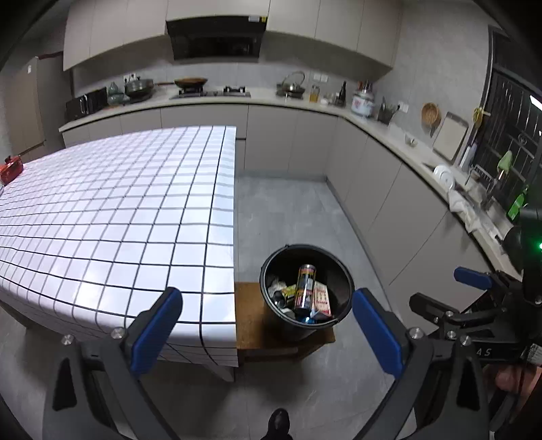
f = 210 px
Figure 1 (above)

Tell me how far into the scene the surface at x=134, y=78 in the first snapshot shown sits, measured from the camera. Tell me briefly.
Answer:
The camera is 1471 mm from the surface at x=134, y=78 in the first snapshot shown.
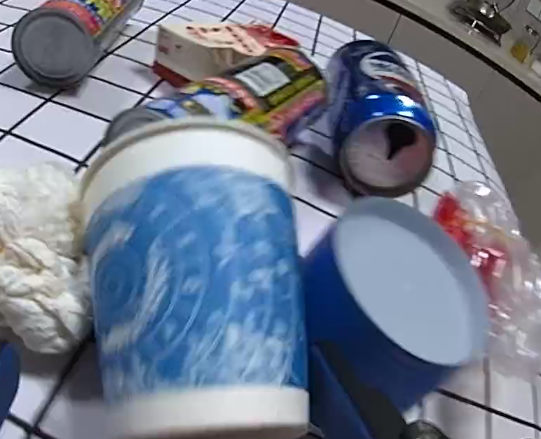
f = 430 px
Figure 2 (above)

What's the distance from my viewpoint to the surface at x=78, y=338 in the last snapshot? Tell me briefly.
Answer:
About 112 mm from the camera.
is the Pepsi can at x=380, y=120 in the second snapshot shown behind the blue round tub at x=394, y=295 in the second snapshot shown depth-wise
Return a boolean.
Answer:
true
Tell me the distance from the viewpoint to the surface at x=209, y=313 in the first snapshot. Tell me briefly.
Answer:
That's 211 mm.
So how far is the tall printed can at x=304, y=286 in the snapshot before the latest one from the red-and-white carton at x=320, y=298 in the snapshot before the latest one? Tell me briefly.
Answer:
The distance is about 69 mm.
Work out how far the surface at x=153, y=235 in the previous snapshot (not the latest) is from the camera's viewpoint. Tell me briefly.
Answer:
Looks like 280 mm.
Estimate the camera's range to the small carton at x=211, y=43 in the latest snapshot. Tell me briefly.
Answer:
Somewhere near 246 mm.
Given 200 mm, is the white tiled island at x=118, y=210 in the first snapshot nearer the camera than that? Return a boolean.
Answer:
false
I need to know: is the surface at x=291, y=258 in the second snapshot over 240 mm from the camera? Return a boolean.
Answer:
false
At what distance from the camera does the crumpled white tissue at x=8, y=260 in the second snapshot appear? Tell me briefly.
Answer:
Around 107 mm.
